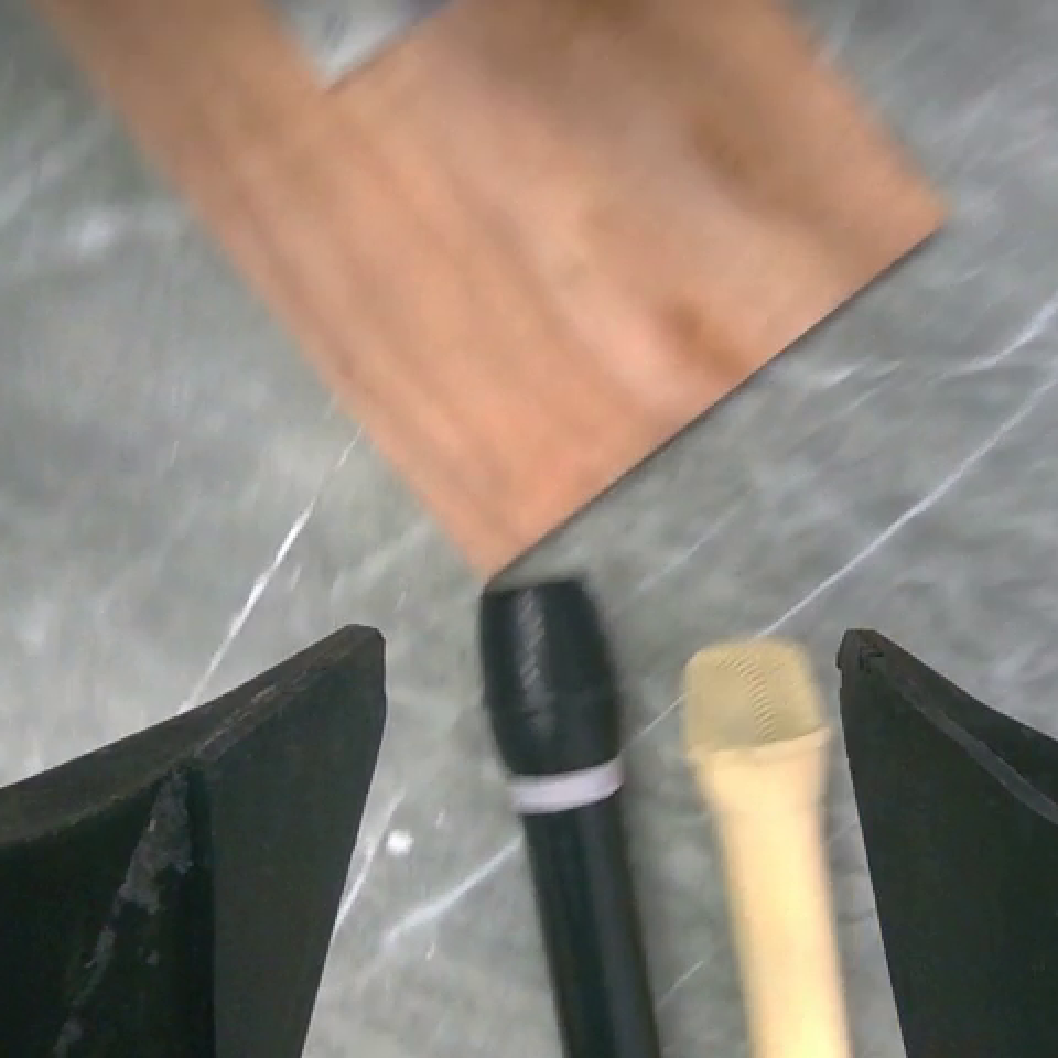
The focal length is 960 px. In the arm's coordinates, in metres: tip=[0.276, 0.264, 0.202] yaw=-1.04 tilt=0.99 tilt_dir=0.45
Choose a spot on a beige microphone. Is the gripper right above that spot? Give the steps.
Beige microphone: at (752, 699)
Going straight down, the gripper lands at: (565, 641)
Error right in the image ≈ 0.059 m
Error up in the image ≈ -0.018 m
Image right, in the arm's axes = (cos(yaw), sin(yaw)) = (cos(-1.04), sin(-1.04)) = (0.506, -0.862)
Image up, in the arm's axes = (-sin(yaw), cos(yaw)) = (0.862, 0.506)
Move = error right · image right + error up · image up = 0.059 · (0.506, -0.862) + (-0.018) · (0.862, 0.506) = (0.014, -0.060) m
Goal = tip + move = (0.276, 0.264) + (0.014, -0.060) = (0.290, 0.204) m
Length of the move = √(0.014² + (-0.060)²) = 0.062 m
Lined up (within 0.02 m)? 0.062 ≥ 0.02, so no
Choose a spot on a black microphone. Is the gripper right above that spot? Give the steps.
Black microphone: at (552, 699)
Going straight down, the gripper lands at: (565, 641)
Error right in the image ≈ -0.004 m
Error up in the image ≈ -0.019 m
Image right, in the arm's axes = (cos(yaw), sin(yaw)) = (cos(-1.04), sin(-1.04)) = (0.506, -0.862)
Image up, in the arm's axes = (-sin(yaw), cos(yaw)) = (0.862, 0.506)
Move = error right · image right + error up · image up = -0.004 · (0.506, -0.862) + (-0.019) · (0.862, 0.506) = (-0.018, -0.006) m
Goal = tip + move = (0.276, 0.264) + (-0.018, -0.006) = (0.258, 0.258) m
Length of the move = √((-0.018)² + (-0.006)²) = 0.019 m
Lined up (within 0.02 m)? 0.019 < 0.02, so yes
